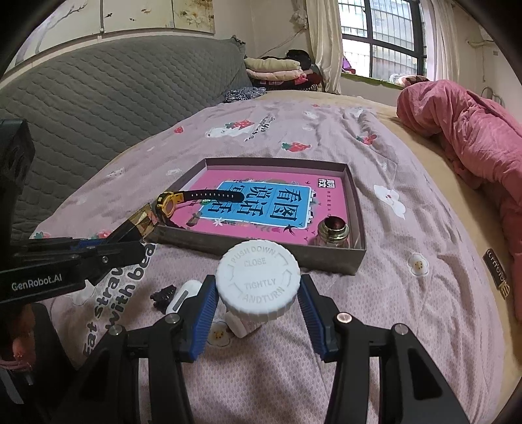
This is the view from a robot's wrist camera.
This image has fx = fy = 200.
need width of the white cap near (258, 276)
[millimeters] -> 47
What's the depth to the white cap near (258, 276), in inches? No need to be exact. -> 4
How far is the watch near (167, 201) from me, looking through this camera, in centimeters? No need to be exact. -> 28
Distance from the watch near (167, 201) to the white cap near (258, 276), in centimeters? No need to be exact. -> 23
